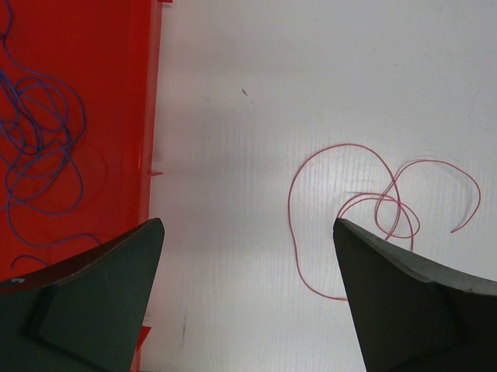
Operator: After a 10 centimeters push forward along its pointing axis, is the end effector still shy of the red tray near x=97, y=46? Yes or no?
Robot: yes
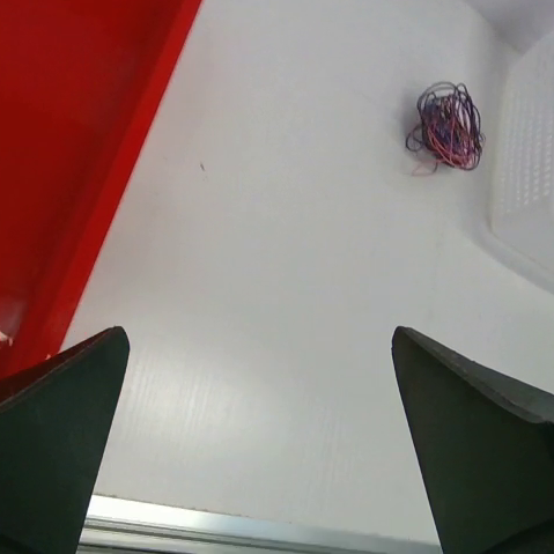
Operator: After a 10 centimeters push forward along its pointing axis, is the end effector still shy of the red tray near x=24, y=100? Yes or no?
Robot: yes
